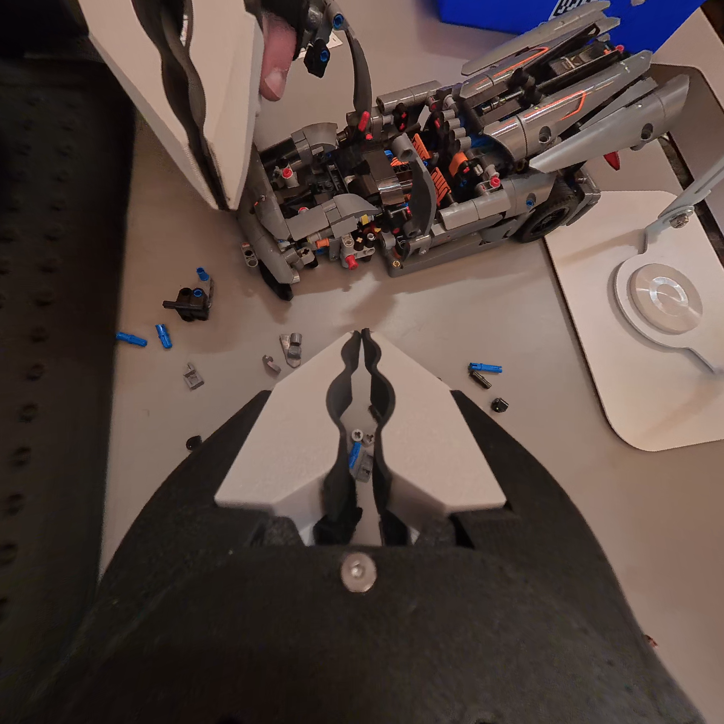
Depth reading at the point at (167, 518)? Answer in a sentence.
Measured from the camera, the point at (167, 518) is 0.060 meters away.
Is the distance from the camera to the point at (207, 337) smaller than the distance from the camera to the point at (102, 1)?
No.
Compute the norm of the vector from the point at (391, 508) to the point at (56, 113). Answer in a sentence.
The actual distance between the point at (391, 508) and the point at (56, 113) is close to 0.325 meters.
